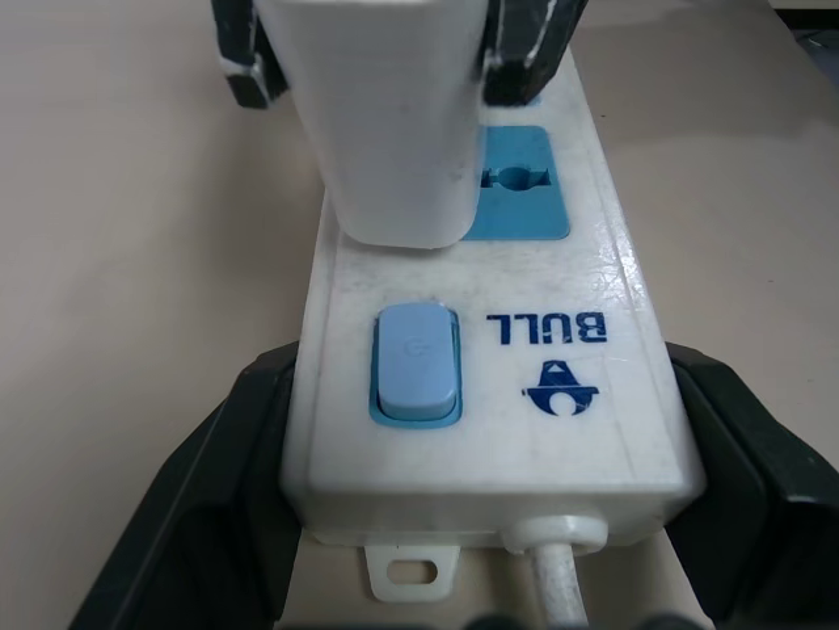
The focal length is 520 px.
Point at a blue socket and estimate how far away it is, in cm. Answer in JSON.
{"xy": [525, 185], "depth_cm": 10.4}
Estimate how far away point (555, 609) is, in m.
0.069
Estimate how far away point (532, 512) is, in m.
0.071
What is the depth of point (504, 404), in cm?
7.4
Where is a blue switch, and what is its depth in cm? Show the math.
Pixel: (416, 364)
Endpoints: (416, 302), (416, 427)
Size in pixels = 427 - 302 = 125 px
Real size: about 1.9 cm
Distance from the camera = focal length * real size / size in pixels = 520 * 1.9 / 125 = 7.9 cm
